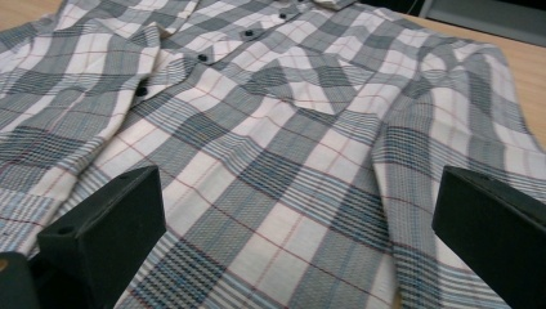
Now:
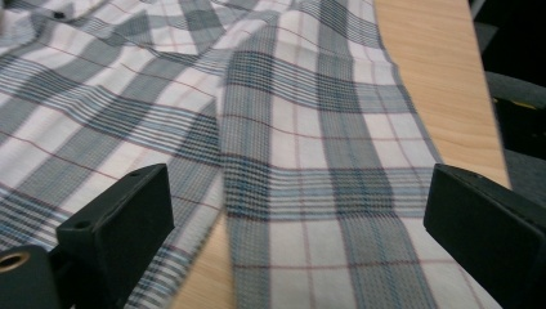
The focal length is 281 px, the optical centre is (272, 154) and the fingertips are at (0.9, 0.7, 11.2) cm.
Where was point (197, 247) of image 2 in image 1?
out of view
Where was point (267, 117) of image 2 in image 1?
[431, 206]
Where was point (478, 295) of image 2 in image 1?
out of view
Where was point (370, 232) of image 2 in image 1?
out of view
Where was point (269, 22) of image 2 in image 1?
[413, 94]
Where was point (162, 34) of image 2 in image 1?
[300, 89]
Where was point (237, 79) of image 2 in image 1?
[398, 157]
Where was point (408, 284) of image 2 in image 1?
out of view
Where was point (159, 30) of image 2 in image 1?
[296, 84]
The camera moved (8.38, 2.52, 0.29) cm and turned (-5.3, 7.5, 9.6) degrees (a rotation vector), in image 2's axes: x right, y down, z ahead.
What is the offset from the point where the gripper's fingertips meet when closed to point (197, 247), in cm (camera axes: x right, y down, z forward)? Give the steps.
In image 1: out of view, so can't triangulate
Estimated depth: about 14.7 cm
Right of the camera = (x - centre x) * depth / focal length = (197 - 272) * 14.7 / 281 = -3.9 cm
Down from the camera = (y - centre y) * depth / focal length = (247 - 154) * 14.7 / 281 = 4.9 cm
From the fingertips = (right, down, depth) - fingertips = (-3.9, 4.9, 14.7) - (0.9, 0.7, 11.2) = (-4.8, 4.2, 3.5) cm
Would closing now pinch that exact spot? no
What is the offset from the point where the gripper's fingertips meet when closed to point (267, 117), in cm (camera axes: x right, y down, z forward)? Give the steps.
In image 1: (431, 206)
Lens distortion: small
Without the rotation = (431, 206) rotated by (5.3, -7.5, -9.6) degrees = (388, 155)
Parallax in x = 388 - 267 = 121 px
Pixels from centre = 388 - 272 = 116 px
Depth = (focal length * move right - pixels from centre * move ahead) / parallax = (281 * 8.38 - 116 * 0.29) / 121 = (2354.78 - 33.64) / 121 = 2321.14 / 121 = 19.2 cm
Right of the camera = (x - centre x) * depth / focal length = (267 - 272) * 19.2 / 281 = -0.3 cm
Down from the camera = (y - centre y) * depth / focal length = (117 - 154) * 19.2 / 281 = -2.5 cm
From the fingertips = (right, down, depth) - fingertips = (-0.3, -2.5, 19.2) - (0.9, 0.7, 11.2) = (-1.2, -3.2, 8.0) cm
Would closing now pinch that exact spot? no
